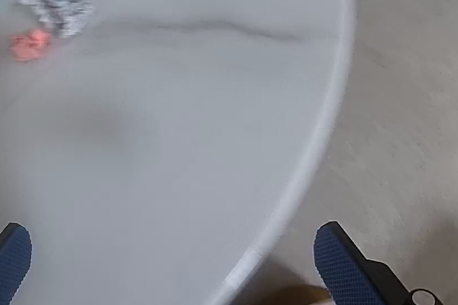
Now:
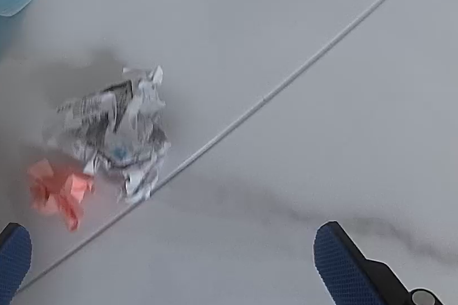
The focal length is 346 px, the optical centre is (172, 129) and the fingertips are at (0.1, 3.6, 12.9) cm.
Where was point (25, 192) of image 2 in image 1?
[9, 58]
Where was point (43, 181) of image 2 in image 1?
[18, 40]
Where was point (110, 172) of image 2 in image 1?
[58, 23]
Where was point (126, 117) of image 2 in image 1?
out of view
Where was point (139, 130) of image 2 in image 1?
out of view
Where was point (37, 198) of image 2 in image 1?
[15, 50]
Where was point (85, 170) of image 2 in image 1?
[41, 20]
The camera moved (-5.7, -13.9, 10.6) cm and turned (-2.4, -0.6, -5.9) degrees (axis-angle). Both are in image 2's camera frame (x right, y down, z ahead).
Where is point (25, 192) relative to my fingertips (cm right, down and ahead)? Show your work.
Match in image 1: (9, 58)
Lens distortion: too large to triangulate
Estimated depth ~ 20.7 cm
Right of the camera ~ -9.5 cm
Down from the camera ~ 4.1 cm
Offset = (right, down, depth) - fingertips = (-9.5, 4.1, 20.7) - (0.1, 3.6, 12.9) = (-9.6, 0.5, 7.8) cm
Would closing now pinch that exact spot? no
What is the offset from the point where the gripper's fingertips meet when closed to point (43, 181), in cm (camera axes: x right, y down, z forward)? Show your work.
Match in image 1: (18, 40)
Lens distortion: too large to triangulate
Estimated depth ~ 17.9 cm
Right of the camera ~ -7.1 cm
Down from the camera ~ 2.9 cm
Offset = (right, down, depth) - fingertips = (-7.1, 2.9, 17.9) - (0.1, 3.6, 12.9) = (-7.2, -0.7, 5.0) cm
Would closing now pinch that exact spot? no
